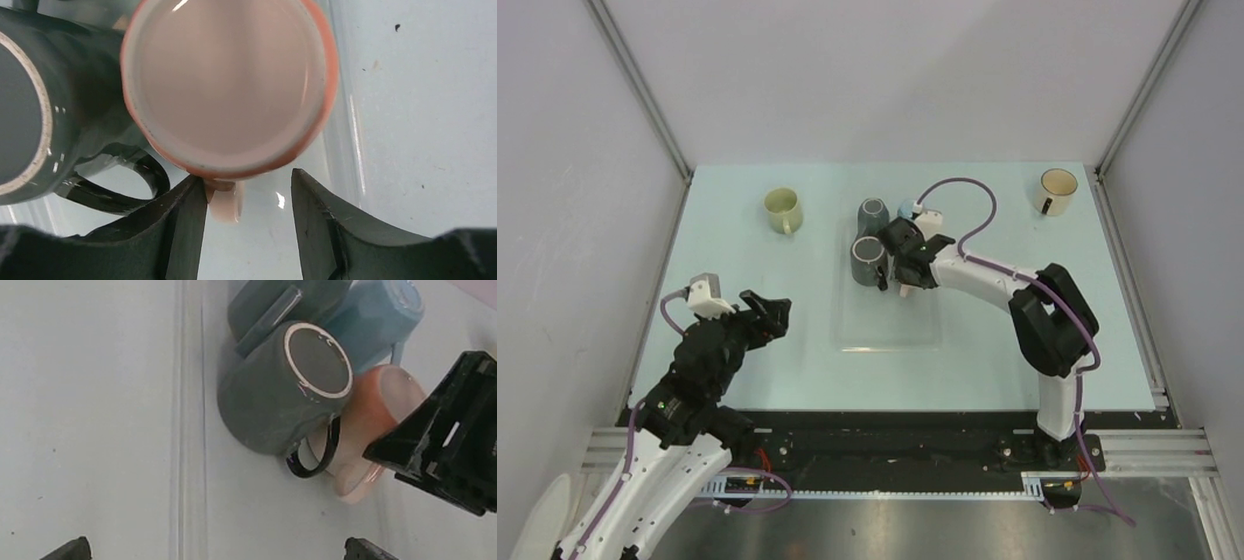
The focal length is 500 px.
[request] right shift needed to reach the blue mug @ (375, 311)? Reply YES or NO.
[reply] YES
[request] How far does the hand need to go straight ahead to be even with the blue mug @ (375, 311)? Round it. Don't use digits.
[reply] Thirty-five centimetres
